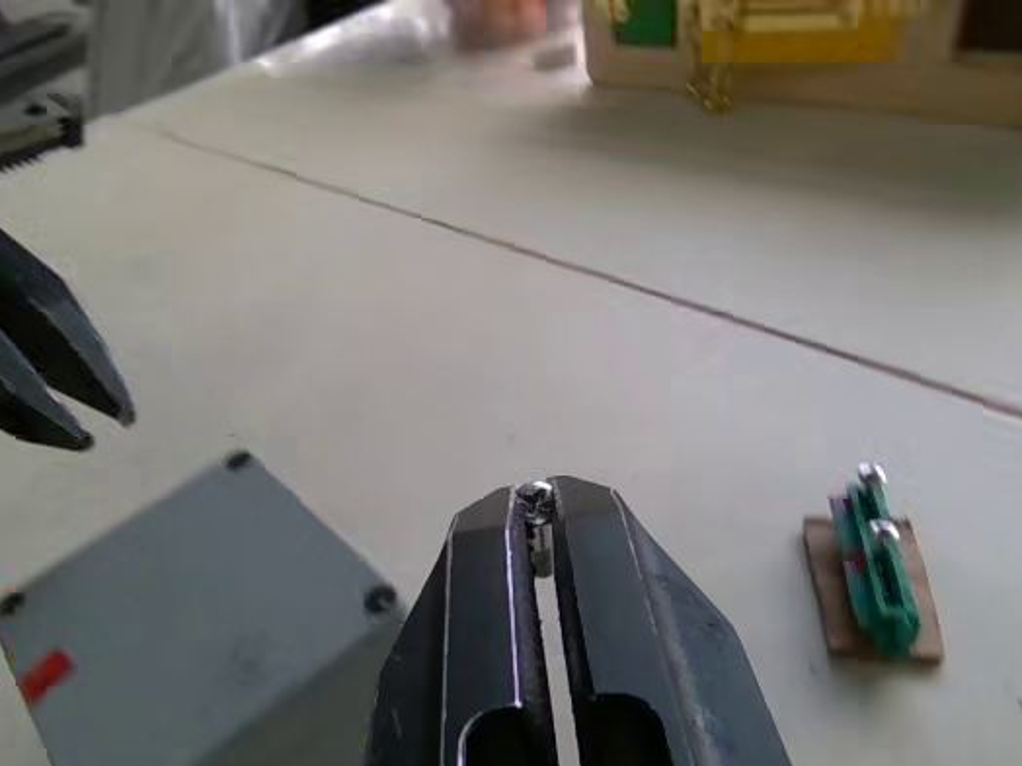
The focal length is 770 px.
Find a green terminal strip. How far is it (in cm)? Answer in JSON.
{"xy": [880, 589], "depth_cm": 17.2}
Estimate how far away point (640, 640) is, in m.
0.068
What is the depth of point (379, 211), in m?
0.393
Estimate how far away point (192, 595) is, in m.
0.159
